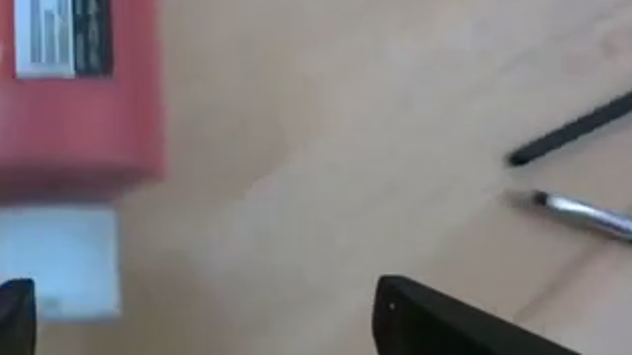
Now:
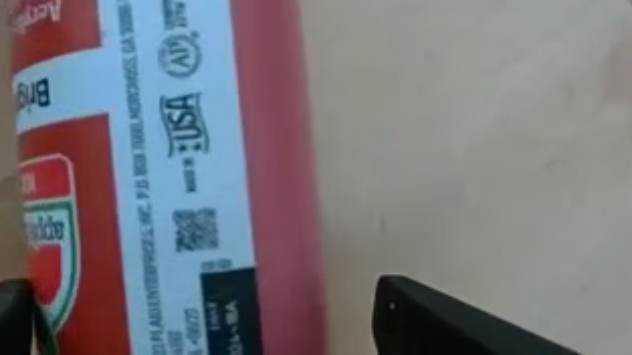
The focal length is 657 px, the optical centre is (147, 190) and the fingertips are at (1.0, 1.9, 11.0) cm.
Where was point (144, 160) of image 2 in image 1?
out of view
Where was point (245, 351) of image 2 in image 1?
[100, 34]
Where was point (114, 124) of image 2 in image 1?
out of view
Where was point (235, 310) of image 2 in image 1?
[94, 3]
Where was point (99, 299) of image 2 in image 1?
out of view
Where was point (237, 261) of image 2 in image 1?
out of view
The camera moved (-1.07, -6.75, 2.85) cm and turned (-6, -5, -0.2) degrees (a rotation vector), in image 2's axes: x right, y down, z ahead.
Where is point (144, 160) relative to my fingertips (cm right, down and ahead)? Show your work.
In image 1: out of view, so can't triangulate
Estimated depth ~ 9.1 cm
Right of the camera = (x - centre x) * depth / focal length = (144 - 147) * 9.1 / 657 = 0.0 cm
Down from the camera = (y - centre y) * depth / focal length = (160 - 190) * 9.1 / 657 = -0.4 cm
Offset = (right, down, depth) - fingertips = (0.0, -0.4, 9.1) - (1.0, 1.9, 11.0) = (-1.0, -2.3, -1.9) cm
Would closing now pinch that exact spot? no
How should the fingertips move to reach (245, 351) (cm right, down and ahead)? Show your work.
In image 1: (100, 34)
Lens distortion: small
Corrected for the turn = (100, 34) rotated by (6, 5, 0.2) degrees = (158, -40)
Shift in y = -40 - 351 = -391 px
Pixels from centre = -40 - 190 = -230 px
Depth = (focal length * move down - pixels from centre * move ahead) / shift = (657 * (-6.75) - (-230) * 2.85) / (-391) = (-4434.75 - (-655.5)) / (-391) = -3779.25 / (-391) = 9.7 cm
Right of the camera = (x - centre x) * depth / focal length = (245 - 147) * 9.7 / 657 = 1.4 cm
Down from the camera = (y - centre y) * depth / focal length = (351 - 190) * 9.7 / 657 = 2.4 cm
Offset = (right, down, depth) - fingertips = (1.4, 2.4, 9.7) - (1.0, 1.9, 11.0) = (0.4, 0.5, -1.3) cm
Would closing now pinch that exact spot? yes
